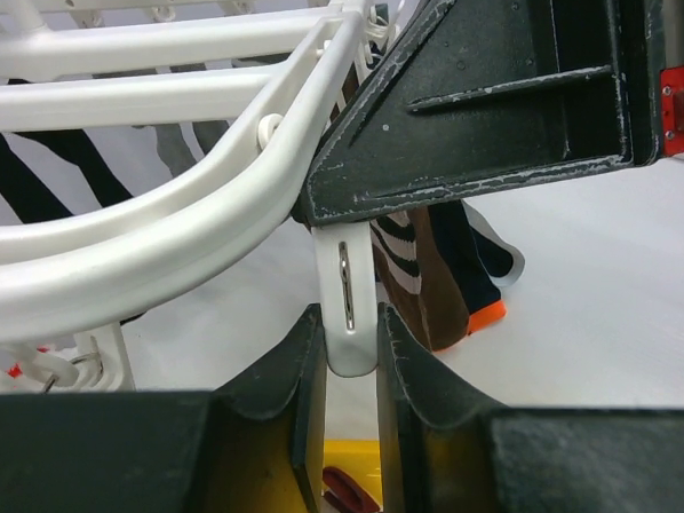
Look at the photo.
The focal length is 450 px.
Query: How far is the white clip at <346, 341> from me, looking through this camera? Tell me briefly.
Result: It's roughly 123 mm from the lens.
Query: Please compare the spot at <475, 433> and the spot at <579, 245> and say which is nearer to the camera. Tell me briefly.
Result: the spot at <475, 433>
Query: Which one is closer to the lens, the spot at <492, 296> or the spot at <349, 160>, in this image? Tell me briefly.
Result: The spot at <349, 160> is nearer the lens.
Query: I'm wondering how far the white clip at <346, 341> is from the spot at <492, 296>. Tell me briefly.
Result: Best guess: 419 mm.
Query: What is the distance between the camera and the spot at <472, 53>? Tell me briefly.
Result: The camera is 113 mm from the spot at <472, 53>.
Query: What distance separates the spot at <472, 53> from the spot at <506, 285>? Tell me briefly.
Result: Somewhere around 458 mm.
